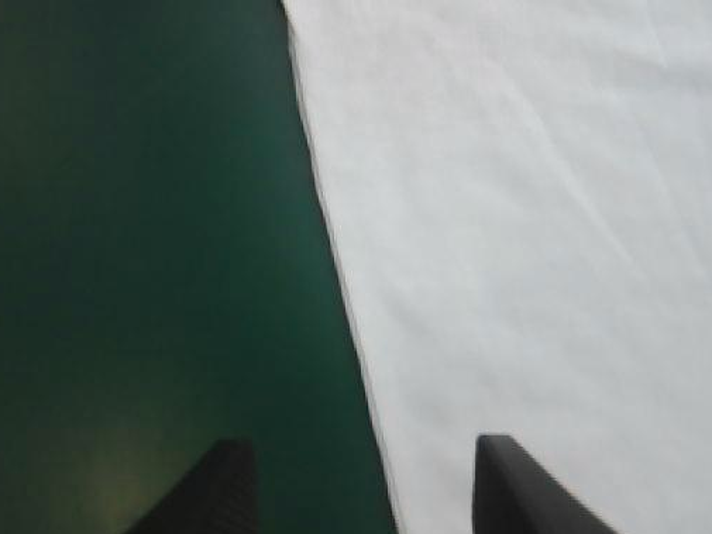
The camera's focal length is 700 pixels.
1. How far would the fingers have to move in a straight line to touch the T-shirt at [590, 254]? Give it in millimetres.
around 160 millimetres
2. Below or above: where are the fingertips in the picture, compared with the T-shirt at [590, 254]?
below
